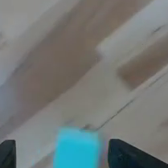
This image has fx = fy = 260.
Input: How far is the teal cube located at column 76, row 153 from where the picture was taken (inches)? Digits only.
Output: 7.1
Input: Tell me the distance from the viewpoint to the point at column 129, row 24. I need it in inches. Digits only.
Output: 7.8
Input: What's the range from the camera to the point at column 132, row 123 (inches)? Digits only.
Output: 8.2
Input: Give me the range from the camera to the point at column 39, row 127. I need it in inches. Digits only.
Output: 8.0
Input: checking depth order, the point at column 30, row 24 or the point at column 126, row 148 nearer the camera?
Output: point at column 126, row 148
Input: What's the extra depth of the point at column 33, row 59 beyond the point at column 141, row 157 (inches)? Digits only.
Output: 4.2
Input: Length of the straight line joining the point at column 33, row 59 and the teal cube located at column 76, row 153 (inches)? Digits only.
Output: 3.0
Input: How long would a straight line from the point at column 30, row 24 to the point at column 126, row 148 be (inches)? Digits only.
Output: 5.1
